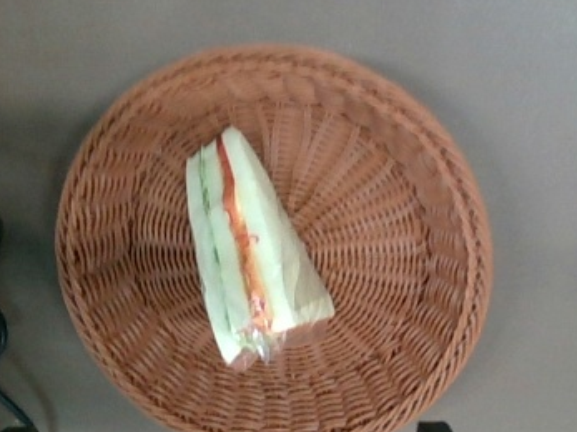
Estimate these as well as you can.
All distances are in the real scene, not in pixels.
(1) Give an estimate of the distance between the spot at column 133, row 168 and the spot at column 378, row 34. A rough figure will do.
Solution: around 19 cm
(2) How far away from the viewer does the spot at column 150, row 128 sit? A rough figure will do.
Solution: around 43 cm
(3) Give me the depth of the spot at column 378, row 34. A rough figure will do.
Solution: around 43 cm
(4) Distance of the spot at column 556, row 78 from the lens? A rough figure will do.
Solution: around 42 cm
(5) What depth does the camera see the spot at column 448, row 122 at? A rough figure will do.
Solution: around 44 cm
